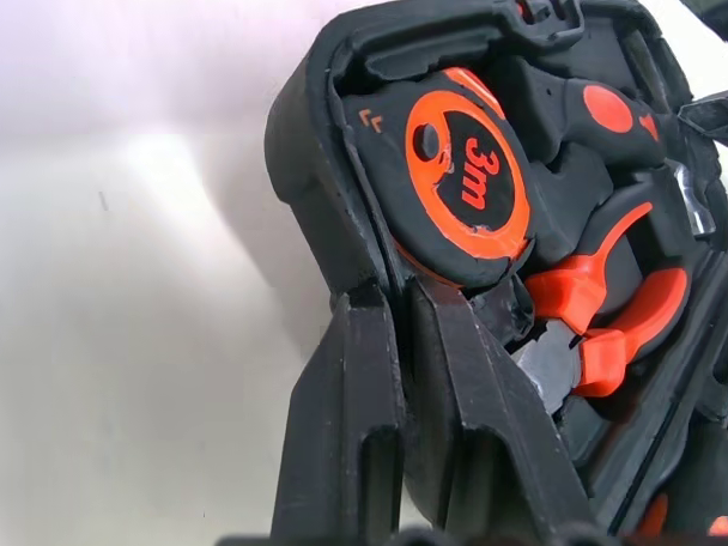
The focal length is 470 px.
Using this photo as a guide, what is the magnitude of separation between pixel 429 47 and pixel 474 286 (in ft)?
0.20

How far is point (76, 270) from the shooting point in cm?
11.8

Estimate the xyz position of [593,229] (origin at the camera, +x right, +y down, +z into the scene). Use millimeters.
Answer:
(71, -14, 147)

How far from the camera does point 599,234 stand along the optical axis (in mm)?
147

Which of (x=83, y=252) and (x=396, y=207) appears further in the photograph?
(x=83, y=252)

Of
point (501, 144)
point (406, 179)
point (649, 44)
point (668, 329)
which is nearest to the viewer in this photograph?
point (406, 179)

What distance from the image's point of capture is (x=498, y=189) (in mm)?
120

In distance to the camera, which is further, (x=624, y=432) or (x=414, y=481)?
(x=624, y=432)

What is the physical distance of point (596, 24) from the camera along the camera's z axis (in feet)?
0.61

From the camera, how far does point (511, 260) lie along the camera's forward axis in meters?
0.12

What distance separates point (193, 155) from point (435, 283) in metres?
0.09

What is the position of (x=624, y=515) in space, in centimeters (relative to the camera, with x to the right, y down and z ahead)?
(6.9, 6.5, 12.6)

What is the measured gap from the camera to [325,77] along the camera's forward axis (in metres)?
0.10

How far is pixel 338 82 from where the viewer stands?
0.10m

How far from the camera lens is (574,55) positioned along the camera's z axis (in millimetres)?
173

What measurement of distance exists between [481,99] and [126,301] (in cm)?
10.7

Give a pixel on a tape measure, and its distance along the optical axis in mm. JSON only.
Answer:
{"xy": [466, 173], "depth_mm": 114}

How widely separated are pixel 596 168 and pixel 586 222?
0.091 feet
